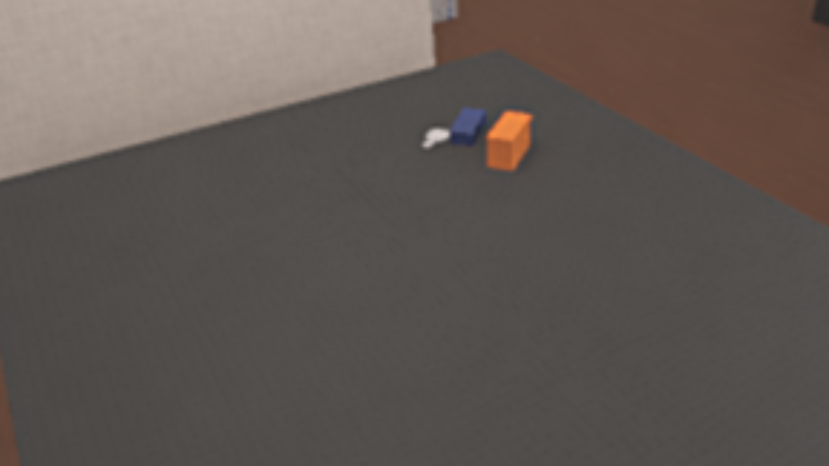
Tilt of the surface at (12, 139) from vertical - 0 deg
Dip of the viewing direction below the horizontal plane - 34 deg
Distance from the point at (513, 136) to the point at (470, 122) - 92 mm
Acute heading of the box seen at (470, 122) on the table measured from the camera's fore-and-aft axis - 21 deg
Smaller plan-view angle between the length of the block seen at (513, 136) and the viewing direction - 28 deg
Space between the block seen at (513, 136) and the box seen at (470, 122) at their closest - 32 mm
